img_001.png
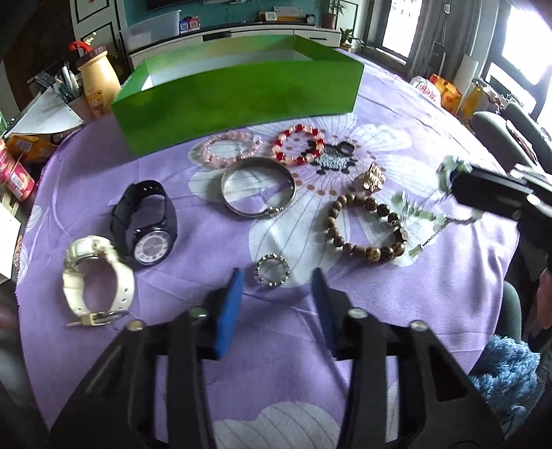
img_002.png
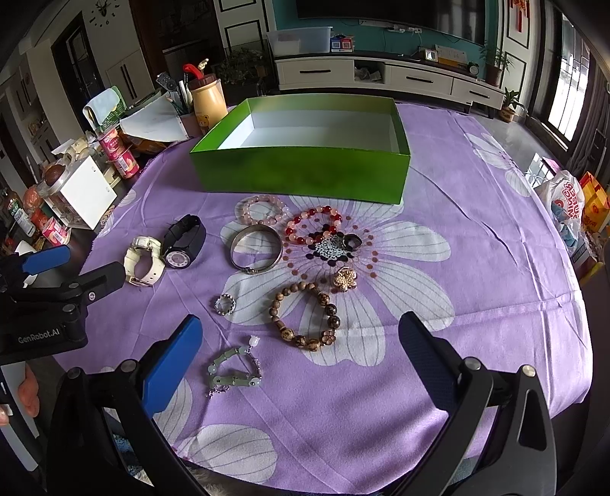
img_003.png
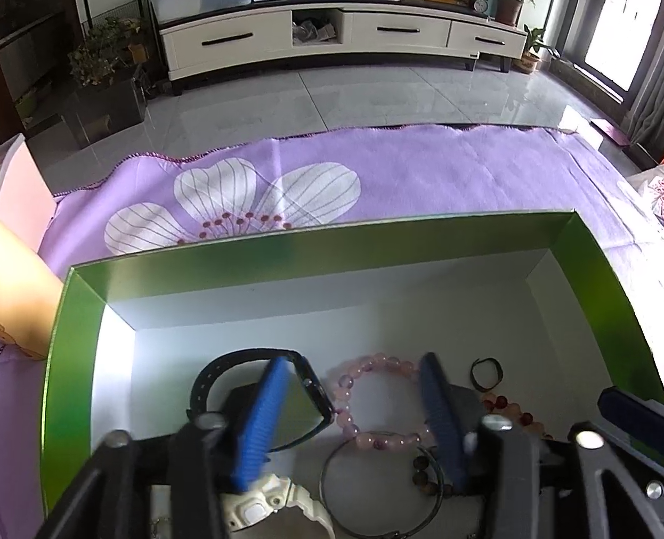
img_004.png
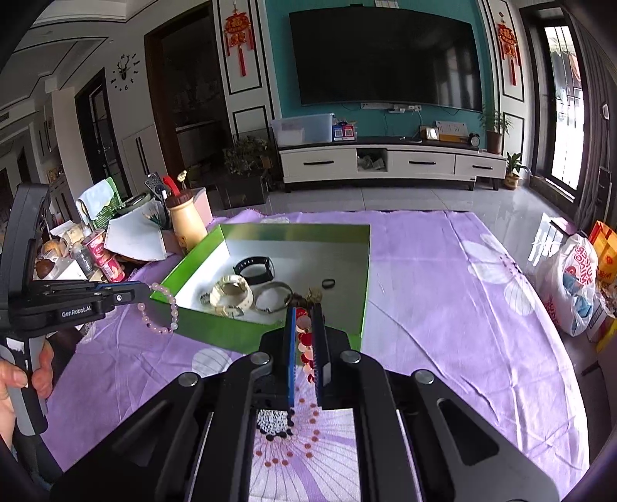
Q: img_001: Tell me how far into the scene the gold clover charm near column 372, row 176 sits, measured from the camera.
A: Maybe 0.167 metres.
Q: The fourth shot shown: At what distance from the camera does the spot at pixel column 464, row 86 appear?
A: Its depth is about 1.375 metres.
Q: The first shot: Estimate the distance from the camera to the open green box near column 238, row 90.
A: It's 0.176 metres away.
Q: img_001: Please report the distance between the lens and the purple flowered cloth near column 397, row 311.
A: It's about 0.120 metres away.
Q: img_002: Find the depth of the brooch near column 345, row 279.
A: Roughly 0.211 metres from the viewpoint.
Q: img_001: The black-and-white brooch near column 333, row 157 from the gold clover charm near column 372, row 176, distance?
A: Just about 0.046 metres.
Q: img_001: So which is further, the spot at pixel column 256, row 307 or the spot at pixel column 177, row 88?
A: The more distant is the spot at pixel column 177, row 88.
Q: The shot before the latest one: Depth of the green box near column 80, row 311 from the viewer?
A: Roughly 0.127 metres from the viewpoint.
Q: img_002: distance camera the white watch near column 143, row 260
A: The camera is 0.266 metres from the white watch near column 143, row 260.
